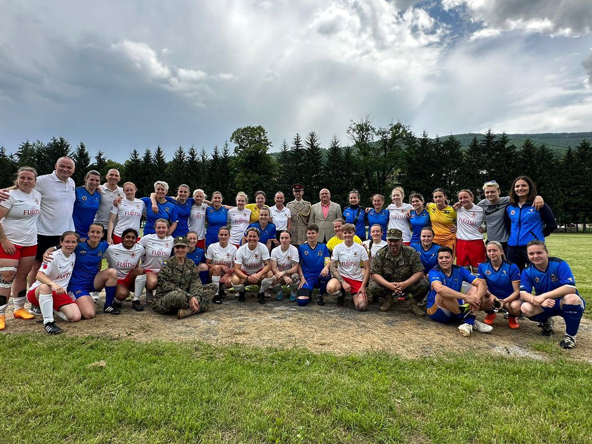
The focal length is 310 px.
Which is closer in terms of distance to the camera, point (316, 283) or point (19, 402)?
point (19, 402)

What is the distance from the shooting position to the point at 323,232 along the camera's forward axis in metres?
7.80

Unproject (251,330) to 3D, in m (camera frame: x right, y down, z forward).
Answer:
(-0.65, 1.56, 4.51)

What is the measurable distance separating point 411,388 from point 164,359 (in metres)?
2.51

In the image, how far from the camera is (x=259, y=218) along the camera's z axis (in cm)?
736

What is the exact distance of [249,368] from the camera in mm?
3266

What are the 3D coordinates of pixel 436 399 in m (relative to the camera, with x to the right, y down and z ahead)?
(1.20, 1.52, 2.75)

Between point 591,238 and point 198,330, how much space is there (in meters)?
38.0

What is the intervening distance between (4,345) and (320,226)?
5.98 meters

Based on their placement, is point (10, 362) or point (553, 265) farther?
point (553, 265)

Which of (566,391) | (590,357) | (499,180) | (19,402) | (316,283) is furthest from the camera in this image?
(499,180)

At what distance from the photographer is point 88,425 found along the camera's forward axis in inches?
89.6

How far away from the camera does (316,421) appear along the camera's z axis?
2423 mm

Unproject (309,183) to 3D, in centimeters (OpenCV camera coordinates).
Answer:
(156, -464, 3784)

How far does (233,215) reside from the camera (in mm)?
7411

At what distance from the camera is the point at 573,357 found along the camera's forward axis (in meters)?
3.83

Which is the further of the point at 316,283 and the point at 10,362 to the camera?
the point at 316,283

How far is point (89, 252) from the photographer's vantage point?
5148 millimetres

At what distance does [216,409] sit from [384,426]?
132 centimetres

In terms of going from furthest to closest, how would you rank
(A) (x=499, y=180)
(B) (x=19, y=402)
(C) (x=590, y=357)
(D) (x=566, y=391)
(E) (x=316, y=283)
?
(A) (x=499, y=180), (E) (x=316, y=283), (C) (x=590, y=357), (D) (x=566, y=391), (B) (x=19, y=402)

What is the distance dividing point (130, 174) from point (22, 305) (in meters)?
43.8

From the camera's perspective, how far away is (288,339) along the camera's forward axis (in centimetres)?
419

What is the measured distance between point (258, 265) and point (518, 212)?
4850 mm
